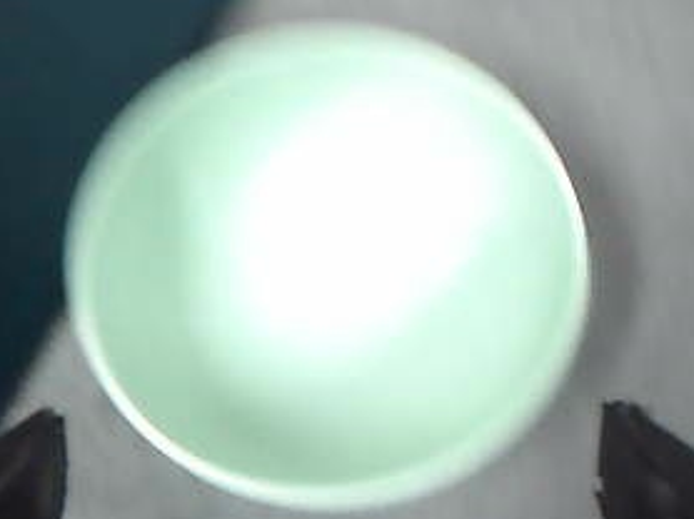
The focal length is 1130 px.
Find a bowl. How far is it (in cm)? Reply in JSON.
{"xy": [328, 260], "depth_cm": 36.2}
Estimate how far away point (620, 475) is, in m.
0.116
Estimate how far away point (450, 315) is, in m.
0.353
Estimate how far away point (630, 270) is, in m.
0.357
